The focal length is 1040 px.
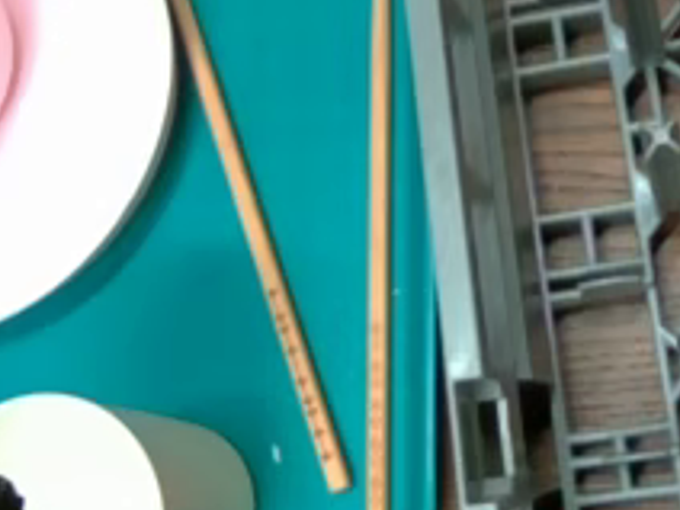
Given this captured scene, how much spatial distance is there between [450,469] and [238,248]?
11.0cm

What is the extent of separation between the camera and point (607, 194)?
1.137ft

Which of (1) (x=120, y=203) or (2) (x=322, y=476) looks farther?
(1) (x=120, y=203)

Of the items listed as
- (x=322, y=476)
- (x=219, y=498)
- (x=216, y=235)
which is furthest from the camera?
(x=216, y=235)

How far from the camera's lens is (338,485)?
36.0cm

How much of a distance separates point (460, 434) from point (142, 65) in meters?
0.216

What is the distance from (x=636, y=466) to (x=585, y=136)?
112 mm

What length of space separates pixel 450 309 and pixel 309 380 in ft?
0.385

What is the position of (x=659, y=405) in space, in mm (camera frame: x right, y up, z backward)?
(102, -48, -325)

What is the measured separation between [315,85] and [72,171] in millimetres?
99

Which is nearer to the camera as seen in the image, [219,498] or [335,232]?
[219,498]

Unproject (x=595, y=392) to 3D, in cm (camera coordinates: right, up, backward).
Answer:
(8.3, -4.5, -33.4)

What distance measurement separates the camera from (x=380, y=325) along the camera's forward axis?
362 mm

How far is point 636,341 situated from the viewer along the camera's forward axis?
0.332 m

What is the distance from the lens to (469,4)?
307 millimetres

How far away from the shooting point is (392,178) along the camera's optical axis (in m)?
0.374

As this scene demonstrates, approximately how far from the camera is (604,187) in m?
0.348

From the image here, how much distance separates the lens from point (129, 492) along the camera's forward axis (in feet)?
0.974

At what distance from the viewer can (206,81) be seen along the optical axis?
1.321 feet

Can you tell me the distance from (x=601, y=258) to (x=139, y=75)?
0.188 meters

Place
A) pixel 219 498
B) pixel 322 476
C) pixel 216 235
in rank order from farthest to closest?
pixel 216 235
pixel 322 476
pixel 219 498

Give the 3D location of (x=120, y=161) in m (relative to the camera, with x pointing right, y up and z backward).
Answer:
(-0.079, 0.036, -0.406)
